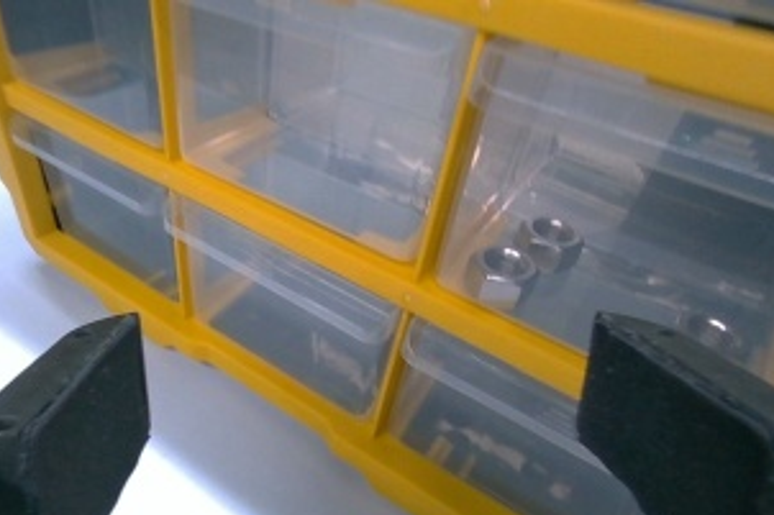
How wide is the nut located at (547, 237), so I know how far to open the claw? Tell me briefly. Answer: Best guess: 1.9 centimeters.
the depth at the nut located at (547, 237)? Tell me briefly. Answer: Roughly 16.2 centimeters.
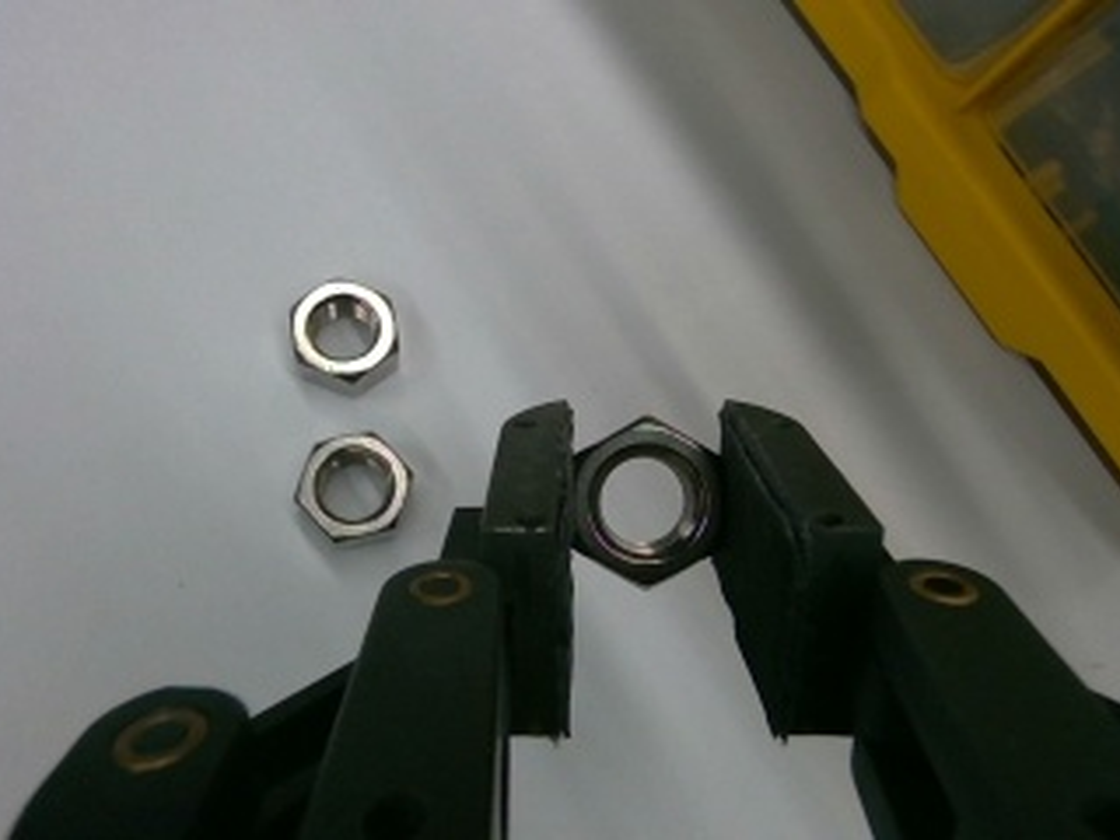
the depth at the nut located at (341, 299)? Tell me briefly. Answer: Roughly 16.0 centimeters.
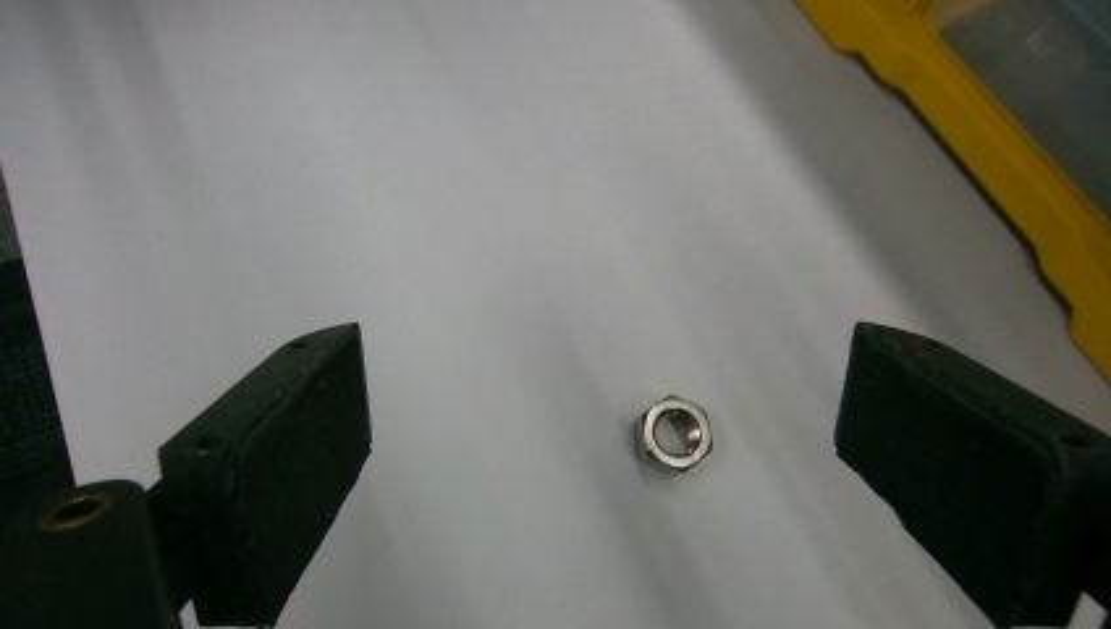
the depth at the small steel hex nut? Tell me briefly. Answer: Roughly 17.7 centimeters.
